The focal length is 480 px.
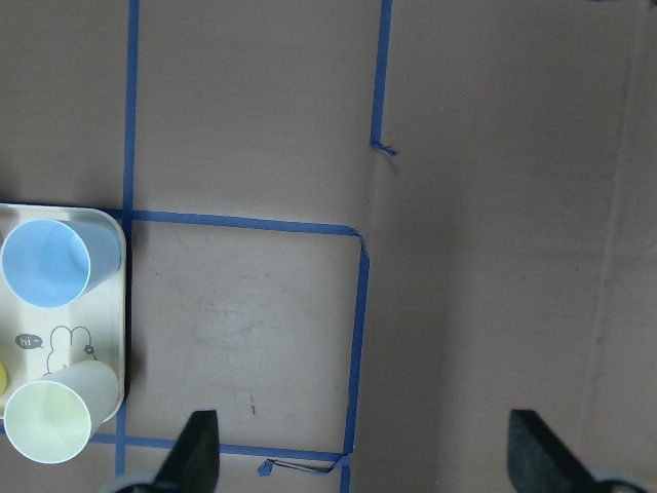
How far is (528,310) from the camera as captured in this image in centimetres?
48.1

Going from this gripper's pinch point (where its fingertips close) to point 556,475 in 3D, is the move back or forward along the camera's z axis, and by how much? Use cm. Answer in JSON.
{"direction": "back", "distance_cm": 4.6}

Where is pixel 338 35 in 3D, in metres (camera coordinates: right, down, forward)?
(0.007, -0.203, 0.453)

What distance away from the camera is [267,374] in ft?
1.61

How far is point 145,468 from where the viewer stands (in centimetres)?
50.6

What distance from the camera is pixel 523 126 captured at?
46.1cm

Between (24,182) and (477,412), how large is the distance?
20.30 inches

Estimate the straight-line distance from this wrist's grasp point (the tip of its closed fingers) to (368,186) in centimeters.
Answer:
33.1

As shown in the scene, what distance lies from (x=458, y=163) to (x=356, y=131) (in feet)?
0.34

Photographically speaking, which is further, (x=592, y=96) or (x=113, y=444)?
(x=113, y=444)

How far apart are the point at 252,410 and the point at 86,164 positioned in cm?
29.9

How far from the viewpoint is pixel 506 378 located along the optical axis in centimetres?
48.9

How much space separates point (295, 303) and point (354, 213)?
0.11 meters

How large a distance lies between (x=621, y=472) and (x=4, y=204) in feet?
2.26

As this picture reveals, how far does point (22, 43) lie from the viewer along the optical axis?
1.499 ft

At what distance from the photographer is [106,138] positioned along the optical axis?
1.531 feet

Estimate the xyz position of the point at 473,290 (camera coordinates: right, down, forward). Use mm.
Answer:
(143, 42, 479)

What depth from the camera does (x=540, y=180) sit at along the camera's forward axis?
18.35 inches

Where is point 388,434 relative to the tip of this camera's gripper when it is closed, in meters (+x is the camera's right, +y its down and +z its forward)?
(0.048, 0.137, 0.337)

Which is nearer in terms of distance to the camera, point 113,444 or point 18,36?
point 18,36

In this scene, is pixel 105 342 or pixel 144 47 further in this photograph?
pixel 105 342

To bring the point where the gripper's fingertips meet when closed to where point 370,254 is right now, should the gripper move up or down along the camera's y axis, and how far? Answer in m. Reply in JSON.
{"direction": "up", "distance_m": 0.052}

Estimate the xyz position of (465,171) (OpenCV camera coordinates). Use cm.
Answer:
(13.1, -7.6, 46.6)

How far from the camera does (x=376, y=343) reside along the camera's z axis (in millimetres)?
486

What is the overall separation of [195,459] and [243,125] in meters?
0.39
